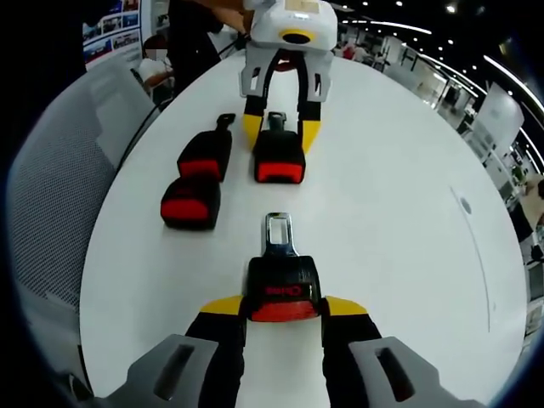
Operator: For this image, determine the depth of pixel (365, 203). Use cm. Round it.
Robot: The camera is 19 cm from pixel (365, 203).
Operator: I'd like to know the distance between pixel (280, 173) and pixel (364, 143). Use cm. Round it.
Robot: Estimated: 18 cm.
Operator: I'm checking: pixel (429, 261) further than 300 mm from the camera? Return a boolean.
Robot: False
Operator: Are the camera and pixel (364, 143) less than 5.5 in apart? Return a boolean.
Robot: False
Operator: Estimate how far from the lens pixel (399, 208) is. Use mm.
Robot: Its depth is about 192 mm.
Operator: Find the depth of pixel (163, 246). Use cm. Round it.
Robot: Its depth is about 15 cm.
